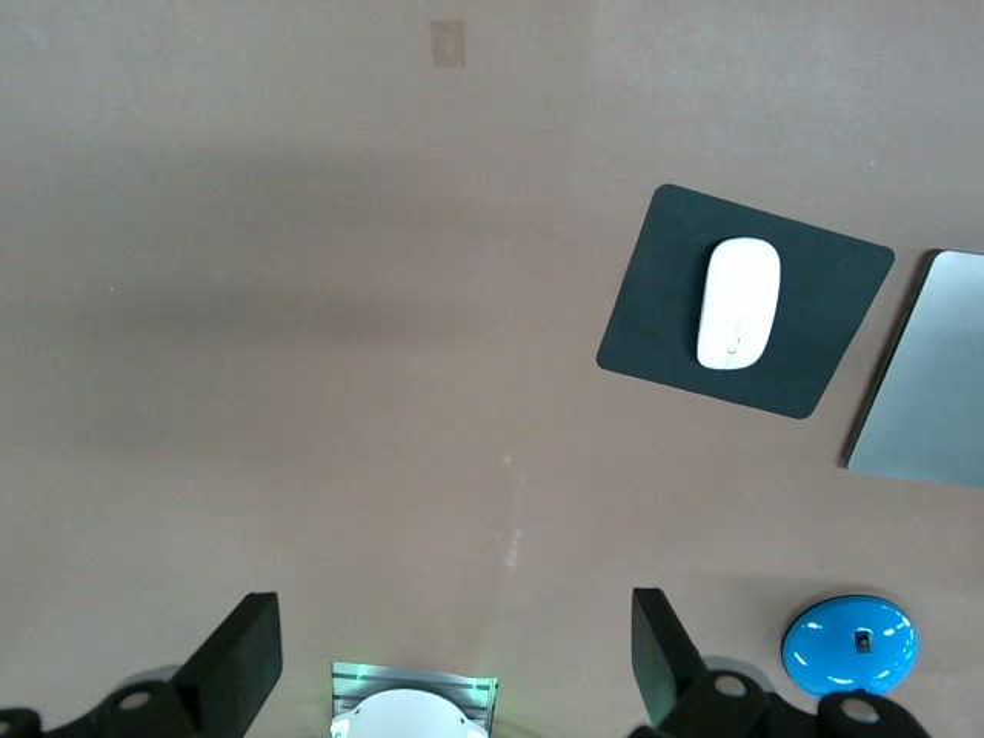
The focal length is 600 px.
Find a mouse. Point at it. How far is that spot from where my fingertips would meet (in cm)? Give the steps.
Where the fingertips would meet: at (459, 600), depth ≈ 16.4 cm
Mouse: at (740, 303), depth ≈ 47.1 cm
Forward = object depth − fingertip depth = 47.1 − 16.4 = 30.7 cm
Right of the fingertips ≈ 20.3 cm
Down from the fingertips ≈ -11.9 cm
Total distance = √(forward² + right² + down²) = √(30.7² + 20.3² + (-11.9)²) = 38.7 cm
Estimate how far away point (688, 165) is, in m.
0.45
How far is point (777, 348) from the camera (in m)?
0.51
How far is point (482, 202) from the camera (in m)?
0.47
